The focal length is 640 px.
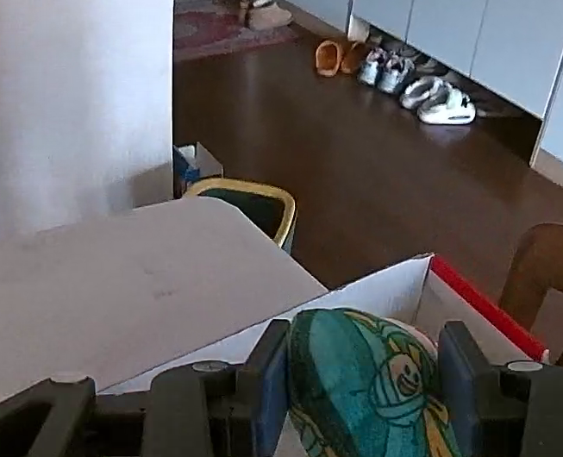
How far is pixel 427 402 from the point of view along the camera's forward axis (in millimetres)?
133

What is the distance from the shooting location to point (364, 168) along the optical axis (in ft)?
6.708

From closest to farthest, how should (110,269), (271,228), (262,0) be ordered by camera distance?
(110,269)
(271,228)
(262,0)

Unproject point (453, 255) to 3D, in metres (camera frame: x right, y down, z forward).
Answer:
(0.470, 0.078, 1.733)

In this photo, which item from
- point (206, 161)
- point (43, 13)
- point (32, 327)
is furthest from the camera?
point (206, 161)

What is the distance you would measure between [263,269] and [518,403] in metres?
0.424

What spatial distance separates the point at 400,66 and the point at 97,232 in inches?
81.77

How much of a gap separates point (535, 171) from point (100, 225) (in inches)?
73.07

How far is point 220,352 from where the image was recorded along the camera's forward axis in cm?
31.7

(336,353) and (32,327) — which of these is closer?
(336,353)

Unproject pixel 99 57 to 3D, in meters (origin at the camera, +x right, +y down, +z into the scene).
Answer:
(-0.370, -0.333, 1.223)

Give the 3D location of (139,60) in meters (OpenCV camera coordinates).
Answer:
(-0.300, -0.340, 1.282)

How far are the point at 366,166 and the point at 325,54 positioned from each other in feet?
2.503

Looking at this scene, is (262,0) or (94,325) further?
(262,0)

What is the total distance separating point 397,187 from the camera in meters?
1.986

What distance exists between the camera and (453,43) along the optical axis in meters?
2.201

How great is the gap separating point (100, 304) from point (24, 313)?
6.0cm

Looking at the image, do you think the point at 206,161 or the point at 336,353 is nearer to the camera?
the point at 336,353

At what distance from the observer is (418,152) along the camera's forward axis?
2.147m

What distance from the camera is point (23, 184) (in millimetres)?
1278

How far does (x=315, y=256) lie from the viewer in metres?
1.701

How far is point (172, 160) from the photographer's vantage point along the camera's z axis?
1.499m

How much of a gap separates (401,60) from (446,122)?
0.334m
